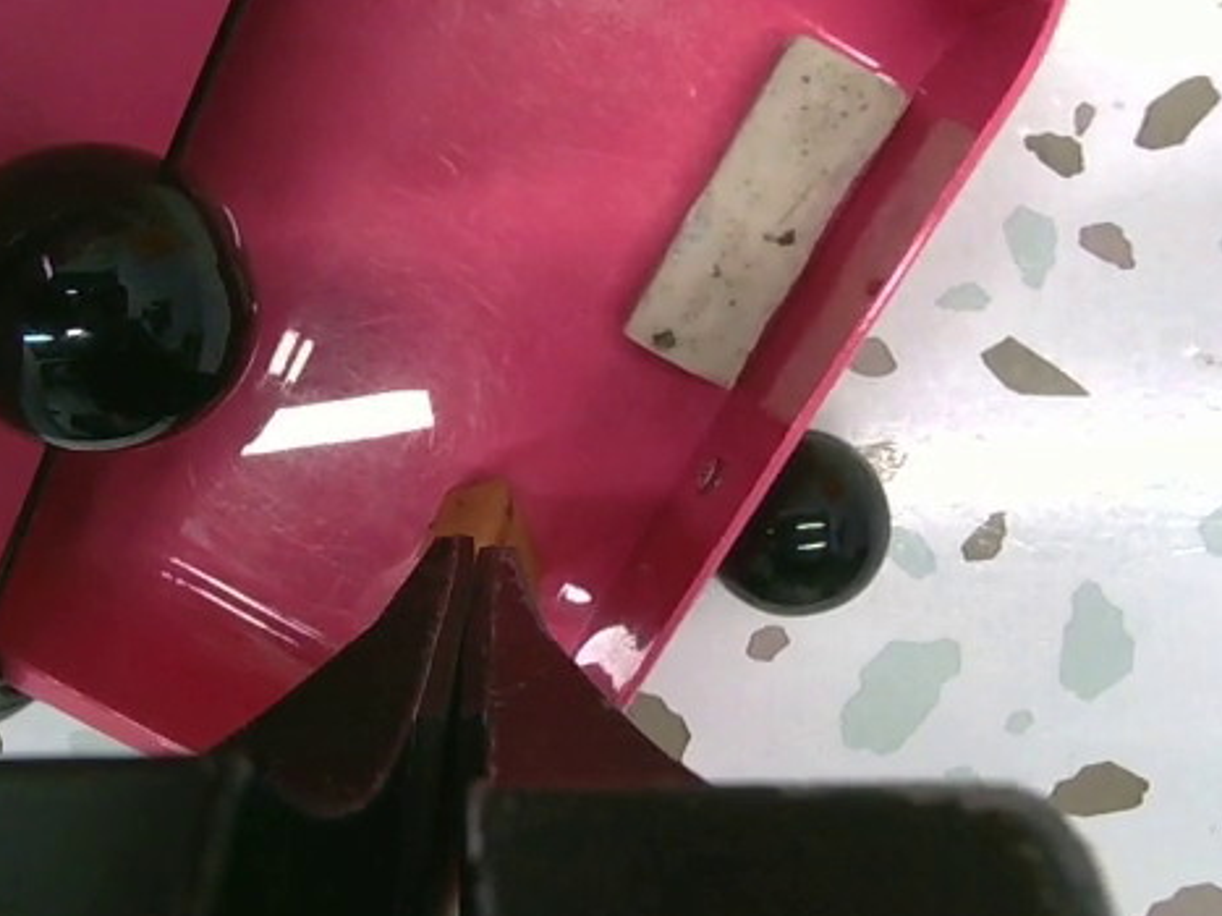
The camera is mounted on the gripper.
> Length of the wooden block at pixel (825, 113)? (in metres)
About 0.057 metres.
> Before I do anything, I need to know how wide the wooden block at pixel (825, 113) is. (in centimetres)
About 2.0 centimetres.
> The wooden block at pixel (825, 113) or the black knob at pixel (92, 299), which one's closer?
It looks like the black knob is nearer.
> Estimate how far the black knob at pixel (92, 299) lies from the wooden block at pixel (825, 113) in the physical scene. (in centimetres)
Best guess: 12.0 centimetres.
